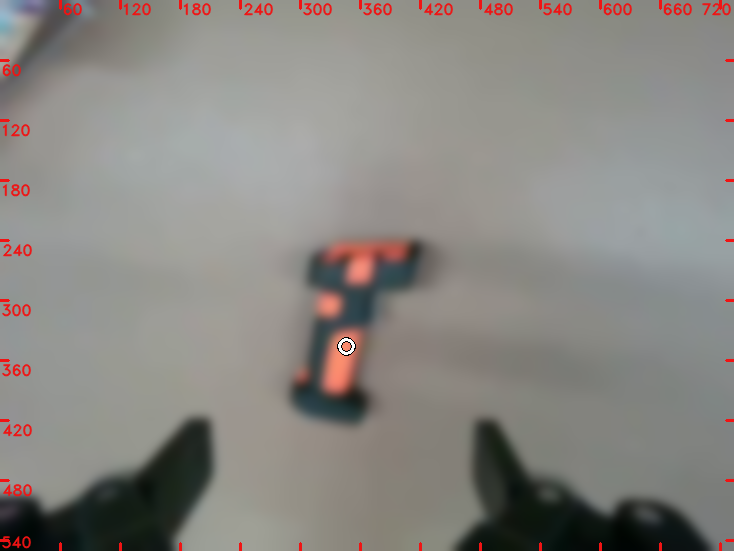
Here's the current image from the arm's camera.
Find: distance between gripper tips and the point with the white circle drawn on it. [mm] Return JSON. {"estimate_mm": 283}
